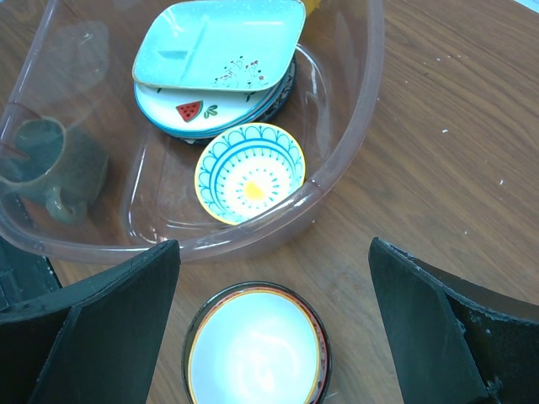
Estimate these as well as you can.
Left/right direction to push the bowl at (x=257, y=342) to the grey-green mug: left.
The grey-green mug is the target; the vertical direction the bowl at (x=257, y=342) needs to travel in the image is up.
